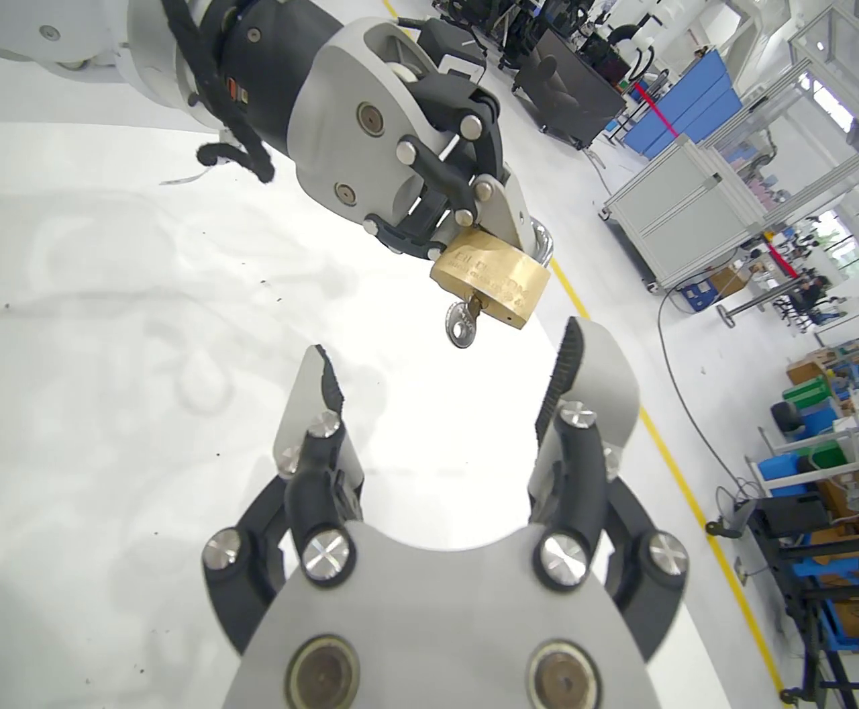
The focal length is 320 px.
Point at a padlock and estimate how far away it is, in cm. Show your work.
Location: (478, 264)
Edges: (446, 249), (537, 301)
Apparent span = √((537 − 446)² + (301 − 249)²) = 105 px
Actual span ≈ 4.9 cm
Depth = focal length × actual span ÷ apparent span = 320 × 4.9 ÷ 105 = 14.9 cm
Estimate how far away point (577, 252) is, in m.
2.524
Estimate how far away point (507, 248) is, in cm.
14.6
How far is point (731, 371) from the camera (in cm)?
300.2
